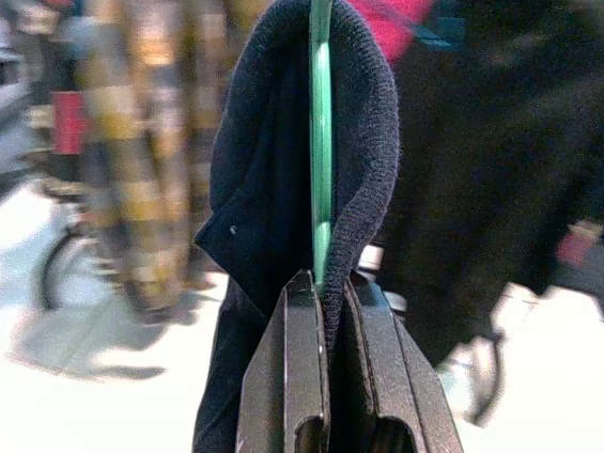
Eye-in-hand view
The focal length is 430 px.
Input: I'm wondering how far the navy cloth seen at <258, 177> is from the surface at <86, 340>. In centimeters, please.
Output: 93.7 cm
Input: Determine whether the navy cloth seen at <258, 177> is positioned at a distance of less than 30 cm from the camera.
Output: yes
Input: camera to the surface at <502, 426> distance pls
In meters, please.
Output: 0.921 m
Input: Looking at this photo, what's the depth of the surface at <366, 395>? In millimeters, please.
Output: 68 mm
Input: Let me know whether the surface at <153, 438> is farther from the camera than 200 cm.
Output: no
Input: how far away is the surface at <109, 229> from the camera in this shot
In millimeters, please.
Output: 662 mm
